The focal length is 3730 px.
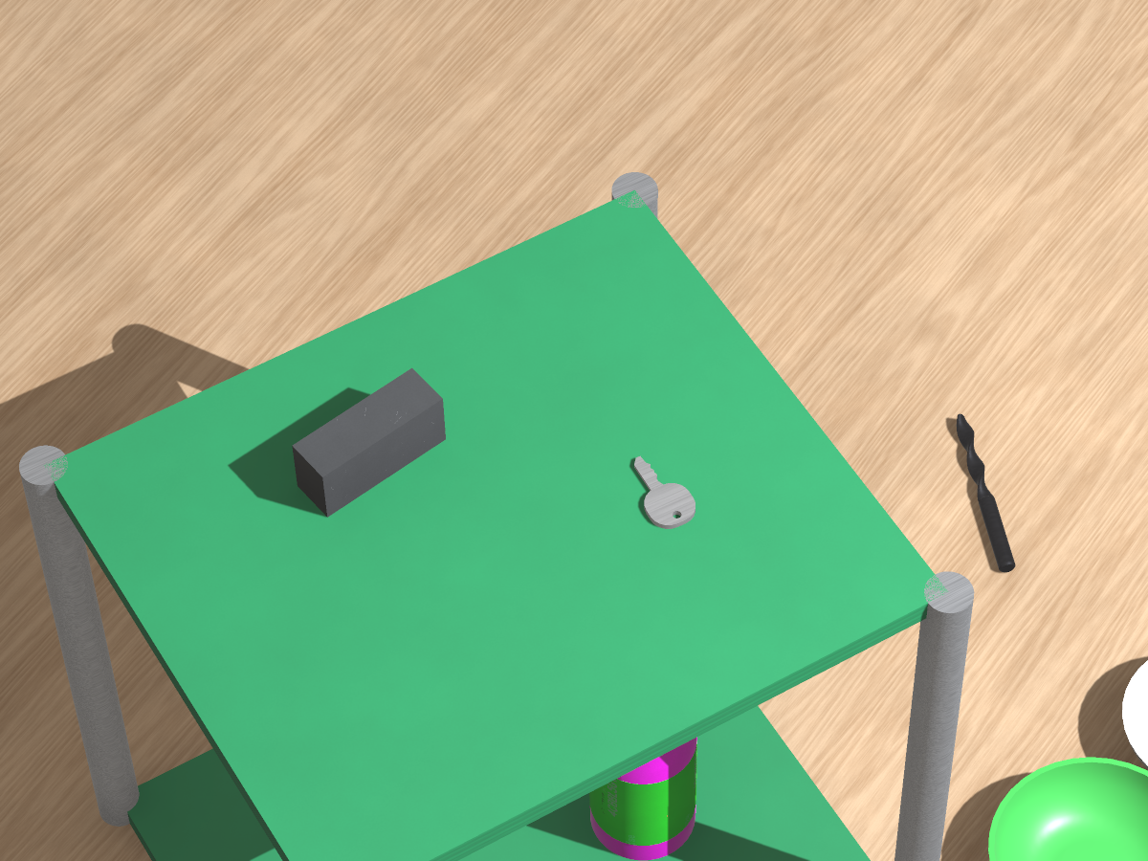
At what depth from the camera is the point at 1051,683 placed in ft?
6.378

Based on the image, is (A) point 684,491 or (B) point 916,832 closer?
(A) point 684,491

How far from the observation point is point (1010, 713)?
6.344ft

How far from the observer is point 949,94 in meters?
2.184

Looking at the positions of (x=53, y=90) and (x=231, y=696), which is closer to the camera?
(x=231, y=696)

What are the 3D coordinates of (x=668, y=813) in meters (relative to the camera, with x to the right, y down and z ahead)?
(0.046, 0.189, 1.840)

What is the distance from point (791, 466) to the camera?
5.439ft

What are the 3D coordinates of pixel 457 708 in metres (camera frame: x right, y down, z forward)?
(-0.049, 0.118, 1.586)

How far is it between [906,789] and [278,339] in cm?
51.7

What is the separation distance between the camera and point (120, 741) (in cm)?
184.4

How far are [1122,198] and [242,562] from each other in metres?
0.708

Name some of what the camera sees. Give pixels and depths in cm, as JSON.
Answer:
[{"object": "block", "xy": [369, 442], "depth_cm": 163.1}]

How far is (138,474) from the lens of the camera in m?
1.661

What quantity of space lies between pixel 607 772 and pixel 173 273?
639 millimetres

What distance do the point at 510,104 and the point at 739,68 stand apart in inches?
5.40

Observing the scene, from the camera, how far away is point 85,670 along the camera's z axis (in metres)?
1.782

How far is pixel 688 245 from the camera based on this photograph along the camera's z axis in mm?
2120
